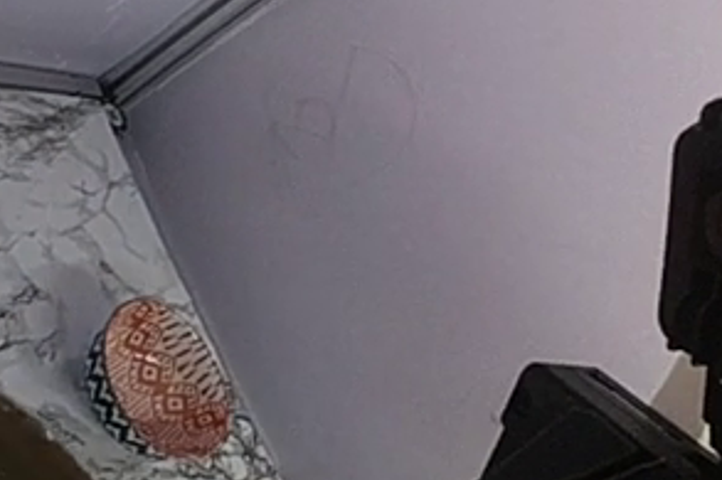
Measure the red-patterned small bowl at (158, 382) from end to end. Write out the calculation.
Real size ≈ 11.4 cm
Edge pixels: (103, 331), (218, 446)
Apparent size = sqrt((218 - 103)^2 + (446 - 331)^2) = 163 px
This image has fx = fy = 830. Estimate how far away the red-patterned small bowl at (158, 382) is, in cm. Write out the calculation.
Distance from the camera = focal length * real size / apparent size = 830 * 11.4 / 163 = 58.0 cm
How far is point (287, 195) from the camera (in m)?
0.763
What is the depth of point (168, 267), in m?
0.721
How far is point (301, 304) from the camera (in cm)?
75.6
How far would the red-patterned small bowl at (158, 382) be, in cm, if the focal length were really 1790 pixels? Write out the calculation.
Distance from the camera = focal length * real size / apparent size = 1790 * 11.4 / 163 = 125.2 cm
